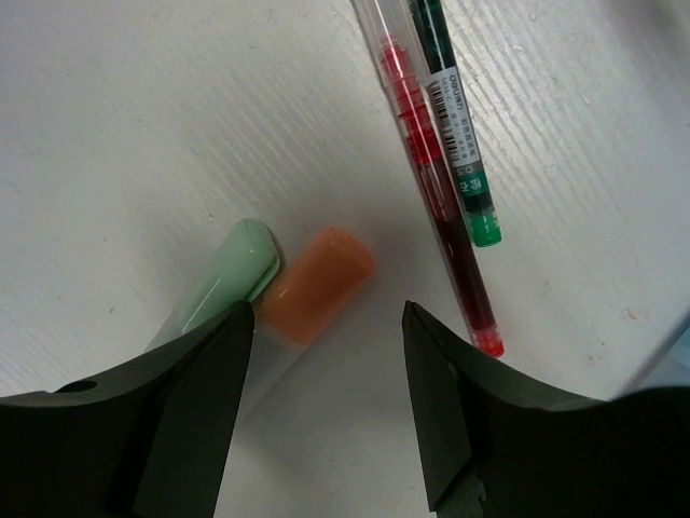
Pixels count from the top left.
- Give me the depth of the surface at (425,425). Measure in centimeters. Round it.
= 11
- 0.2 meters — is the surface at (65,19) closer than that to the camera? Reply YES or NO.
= YES
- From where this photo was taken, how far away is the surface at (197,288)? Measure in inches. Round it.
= 6
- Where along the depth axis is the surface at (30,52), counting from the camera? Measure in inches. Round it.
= 6
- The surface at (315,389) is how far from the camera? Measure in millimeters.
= 176
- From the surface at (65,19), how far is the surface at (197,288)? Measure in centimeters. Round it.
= 10
